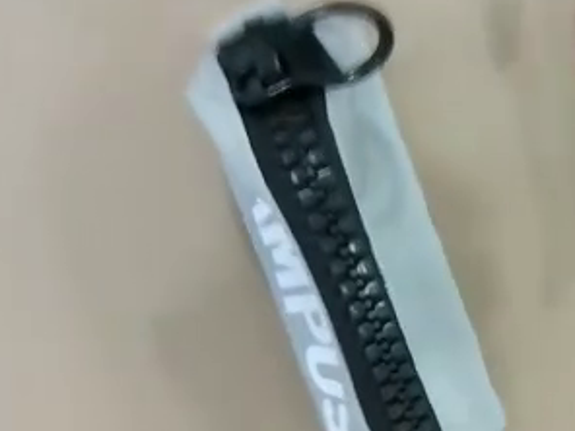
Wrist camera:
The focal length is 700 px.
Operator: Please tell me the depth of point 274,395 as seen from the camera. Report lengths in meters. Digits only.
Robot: 0.331
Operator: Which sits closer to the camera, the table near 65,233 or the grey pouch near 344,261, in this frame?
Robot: grey pouch
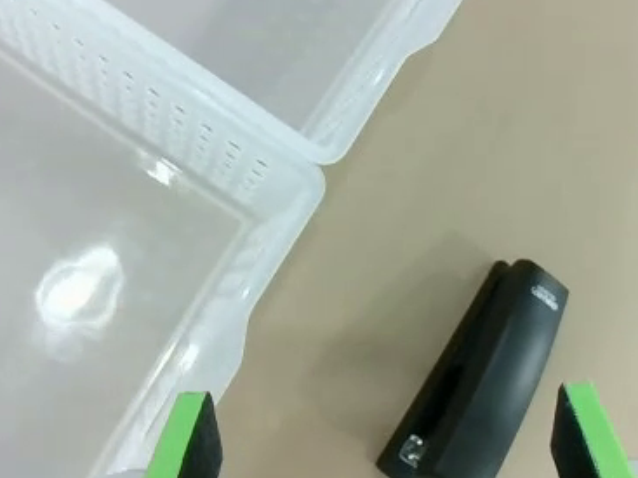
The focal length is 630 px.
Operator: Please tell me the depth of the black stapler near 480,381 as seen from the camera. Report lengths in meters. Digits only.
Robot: 0.254
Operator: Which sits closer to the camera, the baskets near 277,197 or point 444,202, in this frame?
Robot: baskets near 277,197
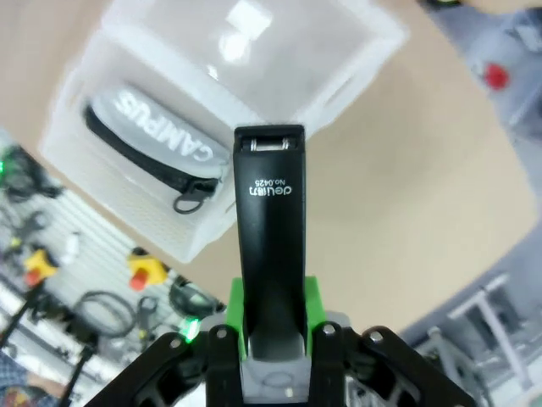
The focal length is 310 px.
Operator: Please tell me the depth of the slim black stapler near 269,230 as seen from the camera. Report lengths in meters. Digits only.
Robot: 0.116
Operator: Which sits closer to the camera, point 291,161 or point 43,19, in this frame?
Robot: point 291,161
